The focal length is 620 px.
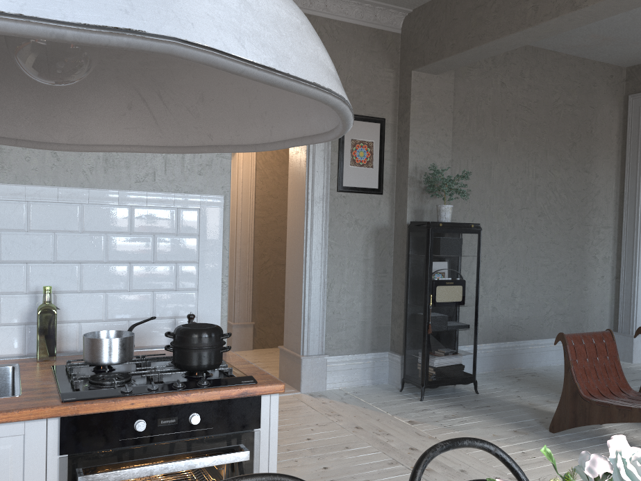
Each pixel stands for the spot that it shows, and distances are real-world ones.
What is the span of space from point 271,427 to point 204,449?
0.24 meters

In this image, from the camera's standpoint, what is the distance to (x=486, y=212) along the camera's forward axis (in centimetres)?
602

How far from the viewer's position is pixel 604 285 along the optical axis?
22.4ft

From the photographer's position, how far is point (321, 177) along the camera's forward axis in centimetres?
518

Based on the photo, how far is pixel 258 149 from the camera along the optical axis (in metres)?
0.53

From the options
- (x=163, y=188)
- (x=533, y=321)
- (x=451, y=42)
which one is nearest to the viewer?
(x=163, y=188)

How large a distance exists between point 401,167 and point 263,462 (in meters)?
3.74

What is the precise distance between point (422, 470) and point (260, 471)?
954 millimetres

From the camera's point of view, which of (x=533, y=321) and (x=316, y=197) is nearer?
(x=316, y=197)

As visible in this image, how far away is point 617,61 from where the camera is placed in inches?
261

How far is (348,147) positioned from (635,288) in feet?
12.3

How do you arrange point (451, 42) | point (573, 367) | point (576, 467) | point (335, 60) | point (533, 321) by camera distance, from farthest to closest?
point (533, 321) → point (335, 60) → point (451, 42) → point (573, 367) → point (576, 467)

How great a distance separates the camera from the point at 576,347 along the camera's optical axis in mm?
4172

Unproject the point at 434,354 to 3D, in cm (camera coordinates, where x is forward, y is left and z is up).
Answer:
(502, -94, -94)

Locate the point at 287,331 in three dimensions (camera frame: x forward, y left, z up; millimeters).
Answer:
(5441, 294, -801)

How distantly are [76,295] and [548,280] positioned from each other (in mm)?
5194

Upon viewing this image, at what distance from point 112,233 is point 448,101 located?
3.79 m

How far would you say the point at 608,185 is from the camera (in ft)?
22.3

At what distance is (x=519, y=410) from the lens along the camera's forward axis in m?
4.77

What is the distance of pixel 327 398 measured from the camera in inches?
197

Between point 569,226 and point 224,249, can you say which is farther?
point 569,226

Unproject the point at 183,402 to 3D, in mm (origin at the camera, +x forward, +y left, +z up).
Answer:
(1953, 431, -510)

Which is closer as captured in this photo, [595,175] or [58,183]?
[58,183]
